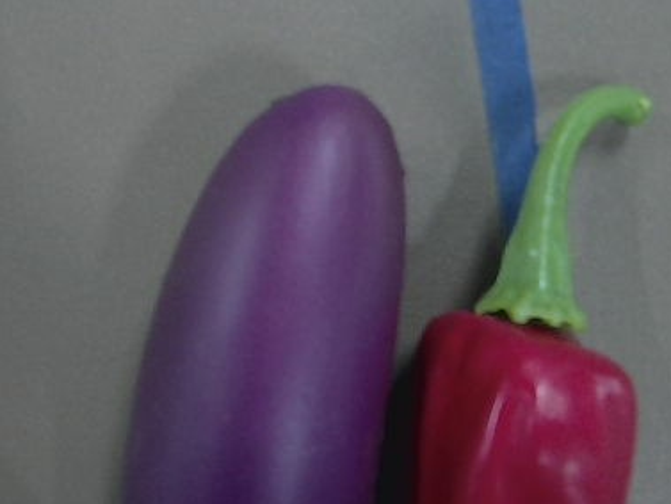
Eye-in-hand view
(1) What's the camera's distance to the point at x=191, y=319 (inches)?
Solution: 5
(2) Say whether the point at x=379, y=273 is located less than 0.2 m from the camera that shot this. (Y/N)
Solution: Y
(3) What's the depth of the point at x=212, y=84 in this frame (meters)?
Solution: 0.15
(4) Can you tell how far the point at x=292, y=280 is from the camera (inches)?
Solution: 5
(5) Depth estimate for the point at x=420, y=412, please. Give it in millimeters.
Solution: 138
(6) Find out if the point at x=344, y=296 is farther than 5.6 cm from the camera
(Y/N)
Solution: Y
